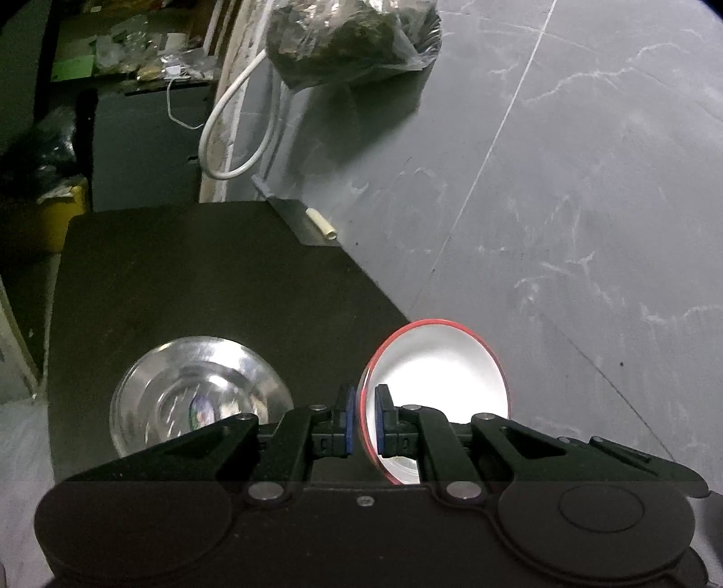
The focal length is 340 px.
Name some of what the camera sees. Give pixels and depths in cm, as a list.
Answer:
- steel plate (198, 400): 28.5 cm
- hanging plastic bag (353, 38): 33.3 cm
- red-rimmed white plate (440, 375): 19.1 cm
- knife (300, 220): 62.7 cm
- dark bench (203, 276): 42.9 cm

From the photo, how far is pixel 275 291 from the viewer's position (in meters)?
0.459

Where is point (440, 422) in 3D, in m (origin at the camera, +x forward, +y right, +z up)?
(0.099, 0.023, -0.034)

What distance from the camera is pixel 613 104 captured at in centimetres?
22.4

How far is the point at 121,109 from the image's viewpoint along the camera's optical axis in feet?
2.390

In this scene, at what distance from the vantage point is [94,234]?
40.5cm

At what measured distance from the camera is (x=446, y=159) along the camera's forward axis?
0.410 meters

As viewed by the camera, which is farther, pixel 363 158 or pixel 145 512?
pixel 363 158

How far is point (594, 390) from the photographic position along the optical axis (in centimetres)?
30.5

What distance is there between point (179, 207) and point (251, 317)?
313mm

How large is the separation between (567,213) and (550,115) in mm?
114

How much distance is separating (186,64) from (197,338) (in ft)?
4.094

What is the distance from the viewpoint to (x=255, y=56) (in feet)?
2.002

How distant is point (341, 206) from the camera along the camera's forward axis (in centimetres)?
59.8

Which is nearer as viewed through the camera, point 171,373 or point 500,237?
point 171,373

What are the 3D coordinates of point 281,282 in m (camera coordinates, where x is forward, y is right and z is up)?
(0.478, -0.121, 0.042)

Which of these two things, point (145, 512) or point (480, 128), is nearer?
point (145, 512)

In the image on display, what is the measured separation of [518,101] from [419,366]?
33.4 cm
